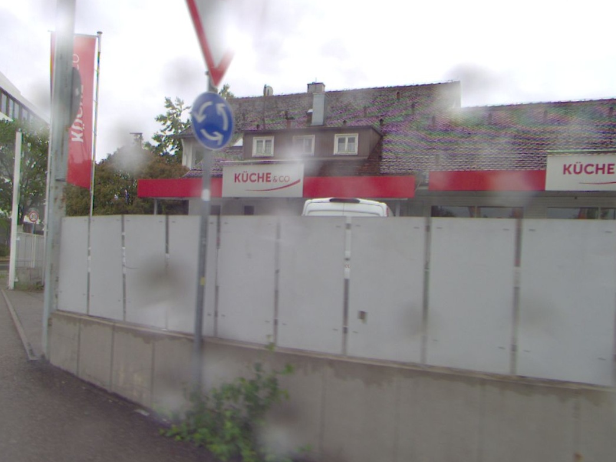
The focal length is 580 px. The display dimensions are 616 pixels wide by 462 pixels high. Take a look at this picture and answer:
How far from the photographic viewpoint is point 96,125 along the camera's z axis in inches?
758

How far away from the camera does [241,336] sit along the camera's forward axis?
4.26 m

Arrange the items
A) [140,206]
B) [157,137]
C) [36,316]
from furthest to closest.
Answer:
[157,137]
[140,206]
[36,316]

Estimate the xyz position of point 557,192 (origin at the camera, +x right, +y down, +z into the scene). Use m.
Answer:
(7.71, -1.10, 19.43)

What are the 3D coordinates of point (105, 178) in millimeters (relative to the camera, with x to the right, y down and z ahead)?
(-8276, -2079, 23149)

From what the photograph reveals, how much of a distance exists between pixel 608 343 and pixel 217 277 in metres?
2.55

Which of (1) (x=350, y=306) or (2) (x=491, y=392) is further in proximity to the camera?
(1) (x=350, y=306)

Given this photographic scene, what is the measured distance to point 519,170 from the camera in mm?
19583

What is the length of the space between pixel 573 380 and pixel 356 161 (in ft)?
62.4

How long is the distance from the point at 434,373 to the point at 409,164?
18.2 meters

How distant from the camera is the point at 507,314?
142 inches

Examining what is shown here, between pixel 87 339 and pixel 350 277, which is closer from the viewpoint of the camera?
pixel 350 277

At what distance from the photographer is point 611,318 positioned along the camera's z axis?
345cm

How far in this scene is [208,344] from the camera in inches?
168

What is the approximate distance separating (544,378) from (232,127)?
8.78 ft

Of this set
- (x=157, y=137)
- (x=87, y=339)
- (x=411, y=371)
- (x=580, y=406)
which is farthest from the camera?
(x=157, y=137)

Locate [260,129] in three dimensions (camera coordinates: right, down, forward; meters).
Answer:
(-0.37, -0.74, 4.46)

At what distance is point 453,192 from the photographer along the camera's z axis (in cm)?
2006

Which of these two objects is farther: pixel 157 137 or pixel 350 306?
pixel 157 137

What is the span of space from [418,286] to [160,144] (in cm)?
3706

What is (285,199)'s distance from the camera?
1914 centimetres

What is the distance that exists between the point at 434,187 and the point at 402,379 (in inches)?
635

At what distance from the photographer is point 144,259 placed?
15.6 feet
